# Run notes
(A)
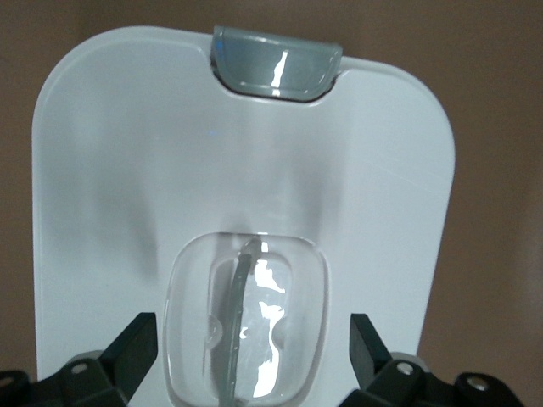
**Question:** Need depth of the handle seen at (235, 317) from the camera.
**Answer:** ~214 mm.

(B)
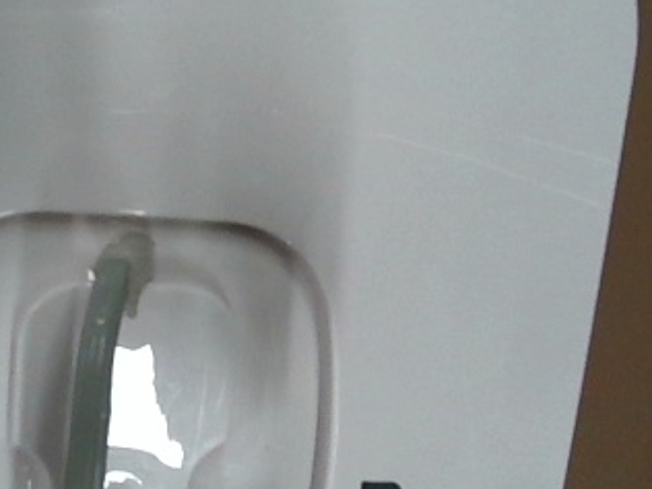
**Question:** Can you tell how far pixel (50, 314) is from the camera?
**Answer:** ~188 mm.

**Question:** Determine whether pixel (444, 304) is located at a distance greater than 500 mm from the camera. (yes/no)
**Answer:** No.

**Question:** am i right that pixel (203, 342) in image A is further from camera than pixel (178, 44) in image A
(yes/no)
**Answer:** Yes.

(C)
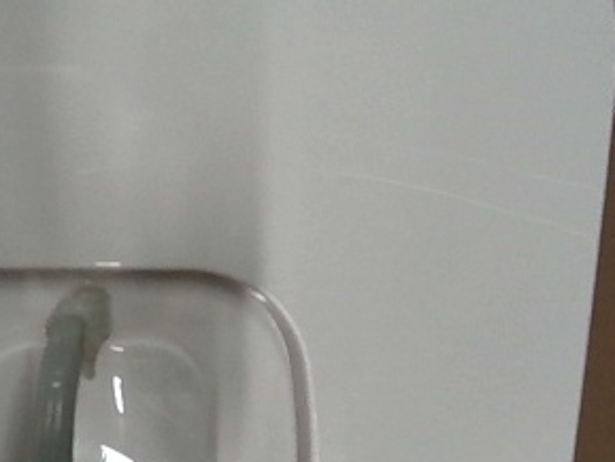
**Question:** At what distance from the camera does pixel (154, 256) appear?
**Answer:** ~187 mm.

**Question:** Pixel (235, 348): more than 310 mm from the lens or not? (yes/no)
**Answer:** No.

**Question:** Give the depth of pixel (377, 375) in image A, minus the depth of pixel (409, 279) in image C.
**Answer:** -102 mm.

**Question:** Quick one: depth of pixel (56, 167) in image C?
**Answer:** ~174 mm.

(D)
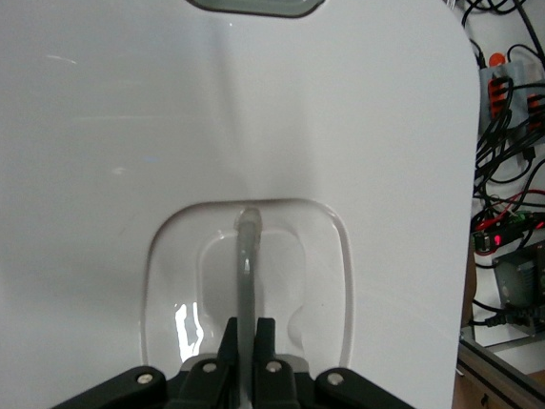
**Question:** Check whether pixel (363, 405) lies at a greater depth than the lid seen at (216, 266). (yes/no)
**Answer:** No.

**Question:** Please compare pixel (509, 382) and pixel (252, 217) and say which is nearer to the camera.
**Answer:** Pixel (252, 217).

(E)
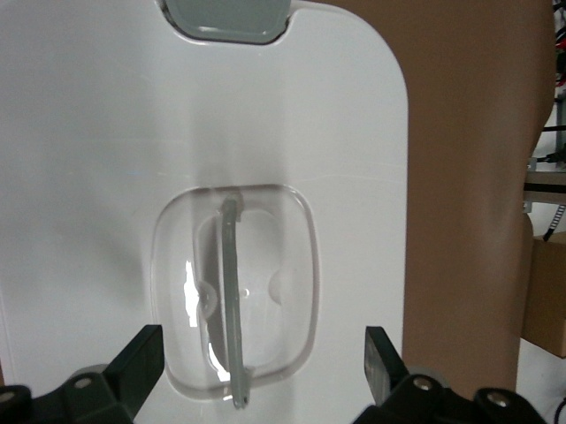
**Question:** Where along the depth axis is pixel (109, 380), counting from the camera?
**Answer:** ~113 mm.

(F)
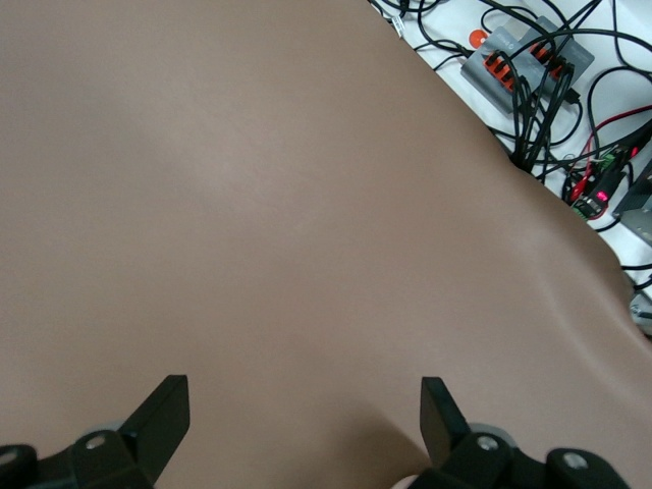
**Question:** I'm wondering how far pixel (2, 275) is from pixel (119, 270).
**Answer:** ~144 mm.

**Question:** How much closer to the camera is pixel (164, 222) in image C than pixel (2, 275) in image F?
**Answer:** 307 mm.

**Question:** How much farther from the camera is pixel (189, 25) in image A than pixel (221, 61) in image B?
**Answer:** 110 mm.

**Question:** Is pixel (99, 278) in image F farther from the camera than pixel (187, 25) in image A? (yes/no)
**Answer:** Yes.

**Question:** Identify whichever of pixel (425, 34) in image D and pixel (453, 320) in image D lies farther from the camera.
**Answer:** Pixel (453, 320) in image D.

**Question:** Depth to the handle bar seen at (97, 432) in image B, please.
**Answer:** ~193 mm.

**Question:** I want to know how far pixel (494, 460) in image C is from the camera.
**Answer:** ~223 mm.

